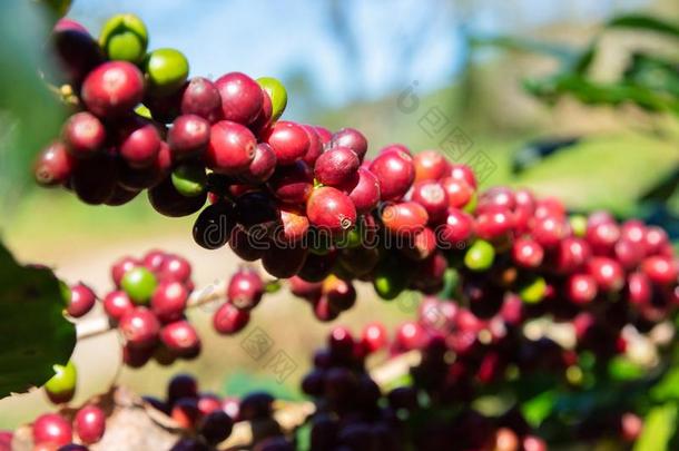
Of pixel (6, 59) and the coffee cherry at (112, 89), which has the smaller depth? The nearer one is pixel (6, 59).
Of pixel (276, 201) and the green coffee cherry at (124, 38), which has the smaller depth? The nearer one is the green coffee cherry at (124, 38).
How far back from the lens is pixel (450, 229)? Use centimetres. Maybe 41.2 cm.
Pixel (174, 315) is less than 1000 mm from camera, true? Yes.
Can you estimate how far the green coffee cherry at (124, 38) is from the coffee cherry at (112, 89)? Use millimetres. 17 mm or so.
